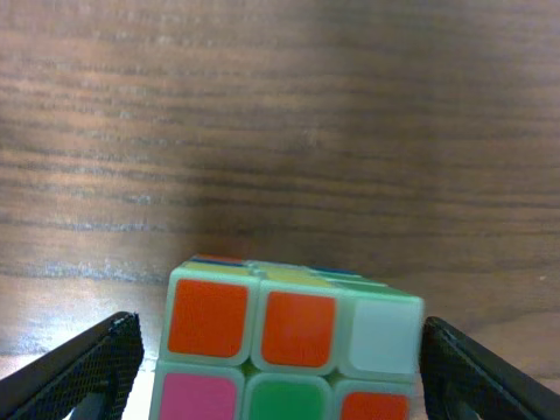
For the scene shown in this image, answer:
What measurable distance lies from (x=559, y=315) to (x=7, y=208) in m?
0.208

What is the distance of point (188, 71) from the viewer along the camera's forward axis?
0.446ft

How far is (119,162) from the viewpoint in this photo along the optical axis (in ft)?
0.429

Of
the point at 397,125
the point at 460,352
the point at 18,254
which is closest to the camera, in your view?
the point at 460,352

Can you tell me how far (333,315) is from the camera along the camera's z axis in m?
0.081

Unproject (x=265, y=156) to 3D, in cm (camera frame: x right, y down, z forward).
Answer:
(-0.5, -1.9, 13.8)

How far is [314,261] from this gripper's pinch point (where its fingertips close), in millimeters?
48

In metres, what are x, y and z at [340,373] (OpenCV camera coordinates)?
(0.013, 0.035, 0.080)

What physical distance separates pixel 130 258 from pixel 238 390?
0.233 ft

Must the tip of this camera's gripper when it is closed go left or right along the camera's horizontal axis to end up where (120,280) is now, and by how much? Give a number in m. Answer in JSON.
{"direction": "left", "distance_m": 0.053}

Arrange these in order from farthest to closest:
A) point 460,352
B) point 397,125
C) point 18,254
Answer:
point 397,125, point 18,254, point 460,352

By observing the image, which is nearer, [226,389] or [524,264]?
[226,389]

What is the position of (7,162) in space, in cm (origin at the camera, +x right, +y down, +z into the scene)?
(-9.2, -1.6, 12.6)

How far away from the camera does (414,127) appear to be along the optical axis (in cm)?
14.6

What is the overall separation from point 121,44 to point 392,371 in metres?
0.134

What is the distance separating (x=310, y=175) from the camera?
0.140 meters

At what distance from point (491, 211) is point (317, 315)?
0.104 metres

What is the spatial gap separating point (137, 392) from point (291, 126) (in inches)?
4.23

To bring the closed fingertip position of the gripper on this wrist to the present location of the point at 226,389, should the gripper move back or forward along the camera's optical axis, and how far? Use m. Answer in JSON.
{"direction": "back", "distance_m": 0.018}

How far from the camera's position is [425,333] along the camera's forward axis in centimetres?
9.1

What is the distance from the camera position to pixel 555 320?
150mm

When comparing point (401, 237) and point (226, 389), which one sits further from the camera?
point (401, 237)

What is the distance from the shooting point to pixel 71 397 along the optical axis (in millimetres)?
68

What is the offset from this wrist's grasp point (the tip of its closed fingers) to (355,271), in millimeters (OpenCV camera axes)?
(29, -12, 45)

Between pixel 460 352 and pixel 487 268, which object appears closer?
pixel 460 352

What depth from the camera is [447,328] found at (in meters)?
0.084

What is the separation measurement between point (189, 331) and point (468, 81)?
142mm
